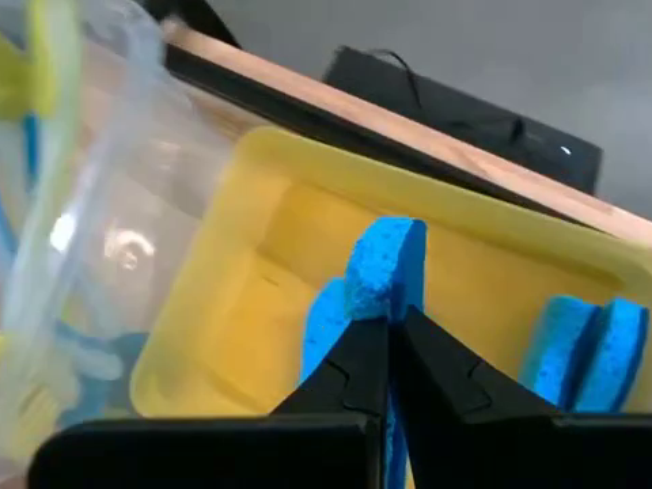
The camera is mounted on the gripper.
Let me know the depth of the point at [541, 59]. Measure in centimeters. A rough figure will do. 115 centimeters
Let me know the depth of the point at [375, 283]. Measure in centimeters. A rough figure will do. 10 centimeters
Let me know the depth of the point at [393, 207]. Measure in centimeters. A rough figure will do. 30 centimeters
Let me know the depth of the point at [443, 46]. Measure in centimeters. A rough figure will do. 123 centimeters
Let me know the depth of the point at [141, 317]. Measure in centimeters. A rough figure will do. 30 centimeters
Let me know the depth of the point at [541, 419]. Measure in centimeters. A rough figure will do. 4 centimeters
